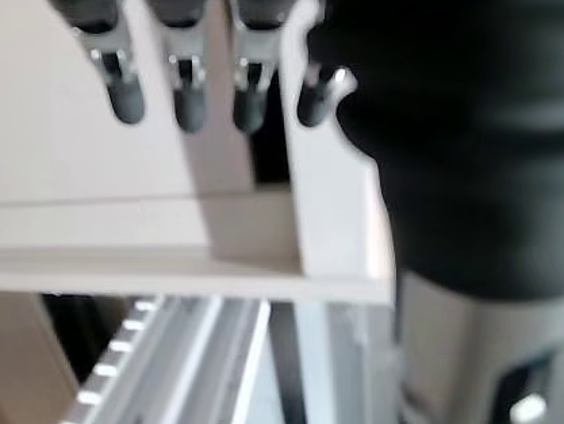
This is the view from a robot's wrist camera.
Query: How far is the spot at pixel (484, 401) from where the picture was taken?
Result: about 2.7 in
Query: How far is the spot at pixel (210, 8) from where the picture was taken?
Result: about 8.1 in
Query: How far is the spot at pixel (436, 415) from where the picture was taken?
Result: about 2.9 in
Query: How far is the spot at pixel (317, 44) from where the picture was taken?
Result: about 2.5 in
Query: How far is the spot at pixel (555, 133) from where the picture was taken?
Result: about 2.0 in
